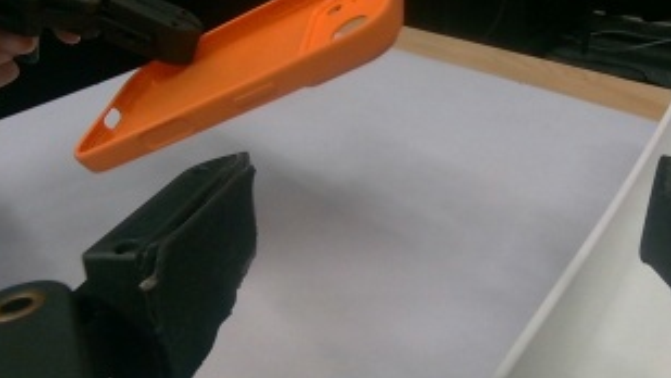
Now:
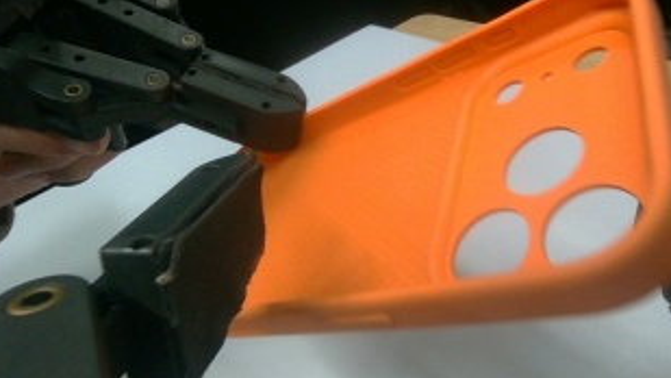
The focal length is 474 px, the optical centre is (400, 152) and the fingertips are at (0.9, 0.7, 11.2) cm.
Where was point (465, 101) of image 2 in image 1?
[311, 17]
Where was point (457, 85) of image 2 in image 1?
[307, 11]
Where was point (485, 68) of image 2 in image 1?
[323, 1]
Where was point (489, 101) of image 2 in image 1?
[324, 15]
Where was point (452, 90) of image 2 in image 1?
[304, 14]
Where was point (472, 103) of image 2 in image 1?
[314, 18]
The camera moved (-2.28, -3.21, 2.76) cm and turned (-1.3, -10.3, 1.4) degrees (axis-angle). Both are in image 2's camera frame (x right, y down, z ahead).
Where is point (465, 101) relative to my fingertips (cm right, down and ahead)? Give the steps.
In image 1: (311, 17)
Lens distortion: small
With the camera's turn undone = (311, 17) rotated by (1.3, 10.3, -1.4) degrees = (394, 9)
Parallax in y = 9 - 101 = -92 px
Pixels from centre = 9 - 152 = -143 px
Depth = (focal length × move down - pixels from centre × move ahead) / parallax = (474 × (-3.21) - (-143) × 2.76) / (-92) = (-1521.54 - (-394.68)) / (-92) = -1126.86 / (-92) = 12.2 cm
Right of the camera = (x - centre x) × depth / focal length = (465 - 400) × 12.2 / 474 = 1.7 cm
Down from the camera = (y - centre y) × depth / focal length = (101 - 152) × 12.2 / 474 = -1.3 cm
From the fingertips = (right, down, depth) - fingertips = (1.7, -1.3, 12.2) - (0.9, 0.7, 11.2) = (0.8, -2.0, 1.0) cm
If I closed now, would that point be between the fingertips? no
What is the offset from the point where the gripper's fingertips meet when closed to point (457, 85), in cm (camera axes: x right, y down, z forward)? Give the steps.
In image 1: (307, 11)
Lens distortion: small
With the camera's turn undone = (307, 11) rotated by (1.3, 10.3, -1.4) degrees = (390, 3)
Parallax in y = 3 - 85 = -82 px
Pixels from centre = 3 - 152 = -149 px
Depth = (focal length × move down - pixels from centre × move ahead) / parallax = (474 × (-3.21) - (-149) × 2.76) / (-82) = (-1521.54 - (-411.24)) / (-82) = -1110.3 / (-82) = 13.5 cm
Right of the camera = (x - centre x) × depth / focal length = (457 - 400) × 13.5 / 474 = 1.6 cm
Down from the camera = (y - centre y) × depth / focal length = (85 - 152) × 13.5 / 474 = -1.9 cm
From the fingertips = (right, down, depth) - fingertips = (1.6, -1.9, 13.5) - (0.9, 0.7, 11.2) = (0.7, -2.6, 2.3) cm
If I closed now, would that point be between the fingertips? no
